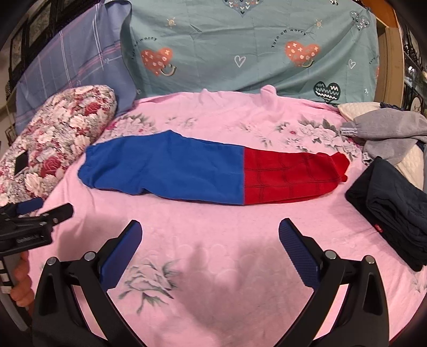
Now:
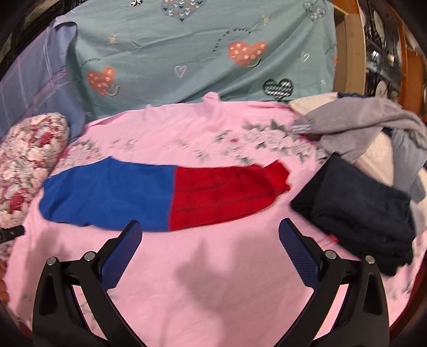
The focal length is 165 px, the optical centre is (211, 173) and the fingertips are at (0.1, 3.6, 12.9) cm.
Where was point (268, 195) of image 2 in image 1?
[332, 182]
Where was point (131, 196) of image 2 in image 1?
[196, 170]
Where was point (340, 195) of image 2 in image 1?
[387, 189]
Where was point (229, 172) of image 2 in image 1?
[296, 157]
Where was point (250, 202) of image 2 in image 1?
[316, 186]
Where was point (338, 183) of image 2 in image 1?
[384, 180]
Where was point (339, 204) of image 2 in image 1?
[387, 195]
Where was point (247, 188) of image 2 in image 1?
[314, 172]
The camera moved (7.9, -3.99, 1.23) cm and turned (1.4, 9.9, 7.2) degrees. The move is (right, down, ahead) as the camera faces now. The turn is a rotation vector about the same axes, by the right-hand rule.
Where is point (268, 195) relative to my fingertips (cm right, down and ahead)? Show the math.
Match in image 1: (332, 182)
Lens distortion: too large to triangulate
Depth by eye ≈ 25.7 cm
Right of the camera ≈ 9.4 cm
Down from the camera ≈ 3.6 cm
Offset = (right, down, depth) − fingertips = (9.4, 3.6, 25.7) − (0.1, 3.6, 12.9) = (9.3, 0.0, 12.8) cm
Between the fingers? no
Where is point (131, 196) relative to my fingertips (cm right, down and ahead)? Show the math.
Match in image 1: (196, 170)
Lens distortion: too large to triangulate
Depth by eye ≈ 30.5 cm
Right of the camera ≈ -16.4 cm
Down from the camera ≈ 4.7 cm
Offset = (right, down, depth) − fingertips = (-16.4, 4.7, 30.5) − (0.1, 3.6, 12.9) = (-16.5, 1.1, 17.6) cm
Between the fingers? no
